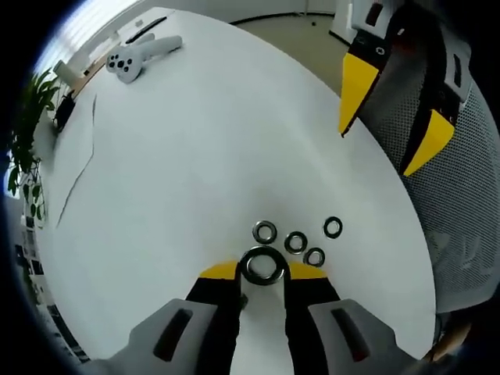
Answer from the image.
**What's the distance from my viewpoint to the dark steel washer at pixel (262, 224)? In centimeters, please. Format: JSON**
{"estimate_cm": 13.3}

**How wide should I open the fingers to get around the dark steel washer at pixel (262, 224)? In centimeters, please. Format: JSON**
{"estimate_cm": 2.0}

